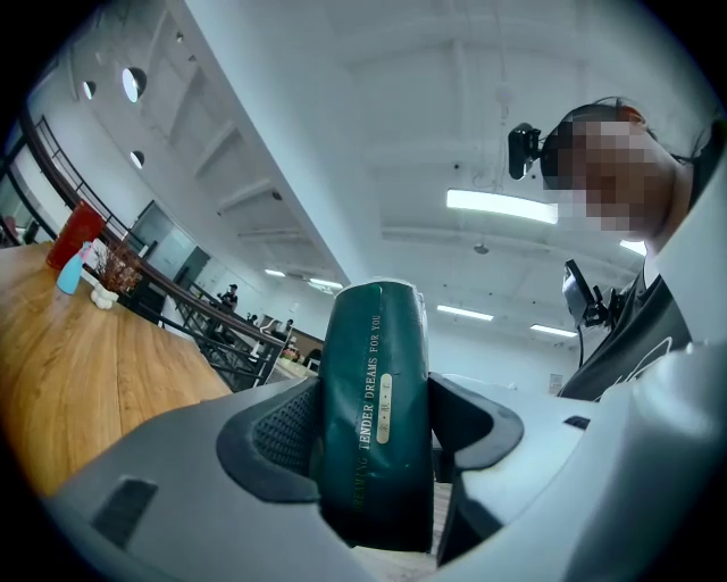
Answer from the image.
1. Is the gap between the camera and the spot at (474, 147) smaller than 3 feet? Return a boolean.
false
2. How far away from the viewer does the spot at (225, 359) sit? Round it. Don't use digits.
six feet
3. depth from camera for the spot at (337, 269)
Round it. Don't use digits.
eight feet
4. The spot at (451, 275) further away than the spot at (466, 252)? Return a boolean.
true
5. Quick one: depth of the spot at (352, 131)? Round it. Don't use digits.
six feet
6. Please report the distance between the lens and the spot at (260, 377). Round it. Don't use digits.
five feet
